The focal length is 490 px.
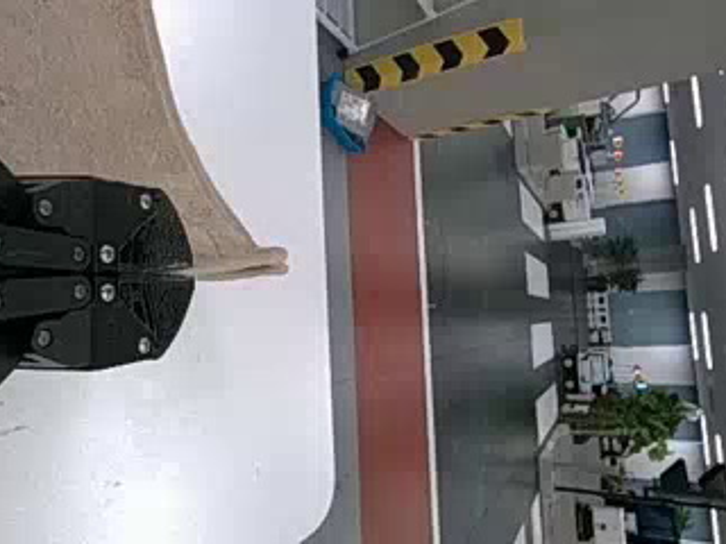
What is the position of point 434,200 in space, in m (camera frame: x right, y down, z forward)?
(0.495, -0.497, 3.431)

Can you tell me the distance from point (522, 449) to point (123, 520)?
5.492 metres

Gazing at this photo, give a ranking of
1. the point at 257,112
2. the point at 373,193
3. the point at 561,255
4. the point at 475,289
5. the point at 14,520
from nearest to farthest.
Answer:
the point at 14,520, the point at 257,112, the point at 373,193, the point at 475,289, the point at 561,255

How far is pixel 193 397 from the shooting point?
31.5 centimetres

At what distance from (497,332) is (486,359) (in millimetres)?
557

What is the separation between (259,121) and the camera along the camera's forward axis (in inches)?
15.83

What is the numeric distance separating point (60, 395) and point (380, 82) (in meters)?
2.214

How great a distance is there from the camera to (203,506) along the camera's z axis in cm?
31.3

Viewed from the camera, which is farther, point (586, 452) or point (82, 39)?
point (586, 452)

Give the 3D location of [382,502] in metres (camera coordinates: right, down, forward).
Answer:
(0.091, 1.099, 2.348)

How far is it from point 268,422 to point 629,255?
45.981 feet

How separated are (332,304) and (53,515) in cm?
186.5

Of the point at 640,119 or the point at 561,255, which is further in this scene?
the point at 640,119

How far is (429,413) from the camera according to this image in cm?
300.5

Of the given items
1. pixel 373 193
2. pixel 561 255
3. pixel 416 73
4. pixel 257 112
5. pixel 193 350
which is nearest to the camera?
pixel 193 350

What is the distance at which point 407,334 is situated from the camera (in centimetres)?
280.1

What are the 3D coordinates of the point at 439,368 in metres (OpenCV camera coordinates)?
(0.493, 0.628, 3.215)

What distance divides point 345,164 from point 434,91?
0.540 metres

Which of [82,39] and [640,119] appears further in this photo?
[640,119]

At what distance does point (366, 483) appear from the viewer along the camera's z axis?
2232 millimetres

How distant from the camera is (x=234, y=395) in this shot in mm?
348

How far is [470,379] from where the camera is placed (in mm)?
3793

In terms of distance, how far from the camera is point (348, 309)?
7.281 feet
